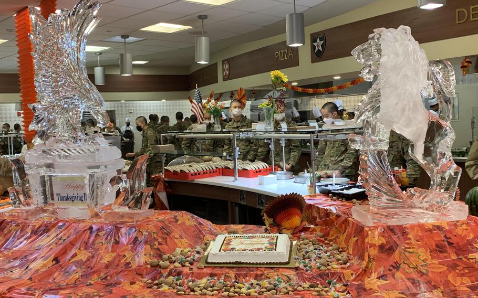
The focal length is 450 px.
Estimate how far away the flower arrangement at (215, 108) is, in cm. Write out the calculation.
Edges: (204, 107), (225, 107)
True size ~ 29.5 cm
Size in pixels = 225 - 204 = 21 px
Distance = focal length * true size / size in pixels = 450 * 29.5 / 21 = 632.1 cm
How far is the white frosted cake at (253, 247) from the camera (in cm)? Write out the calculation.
Edges: (209, 249), (290, 249)
True size ~ 37.1 cm
Size in pixels = 290 - 209 = 81 px
Distance = focal length * true size / size in pixels = 450 * 37.1 / 81 = 206.1 cm
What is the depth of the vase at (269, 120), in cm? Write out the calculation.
Edges: (268, 107), (271, 130)
True size ~ 25.7 cm
Size in pixels = sqrt((271 - 268)**2 + (130 - 107)**2) = 23 px
Distance = focal length * true size / size in pixels = 450 * 25.7 / 23 = 502.8 cm
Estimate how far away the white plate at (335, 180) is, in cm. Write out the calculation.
Edges: (321, 181), (350, 180)
True size ~ 22.7 cm
Size in pixels = sqrt((350 - 321)**2 + (181 - 180)**2) = 29 px
Distance = focal length * true size / size in pixels = 450 * 22.7 / 29 = 352.2 cm
